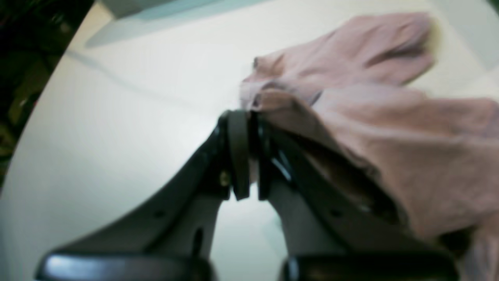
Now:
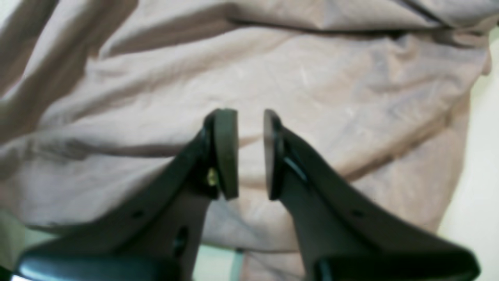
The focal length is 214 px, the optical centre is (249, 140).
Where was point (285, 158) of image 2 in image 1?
on the gripper
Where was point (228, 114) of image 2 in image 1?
on the gripper
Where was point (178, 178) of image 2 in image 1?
on the gripper
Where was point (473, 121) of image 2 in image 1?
out of view
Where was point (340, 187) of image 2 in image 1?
on the gripper
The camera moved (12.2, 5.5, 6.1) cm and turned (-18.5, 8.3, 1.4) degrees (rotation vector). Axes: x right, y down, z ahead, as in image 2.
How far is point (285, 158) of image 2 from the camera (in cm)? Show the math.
In image 1: it moves with the camera, so can't triangulate
Depth ≈ 8.5 cm
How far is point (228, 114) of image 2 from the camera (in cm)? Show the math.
In image 1: it moves with the camera, so can't triangulate
Depth ≈ 9.9 cm
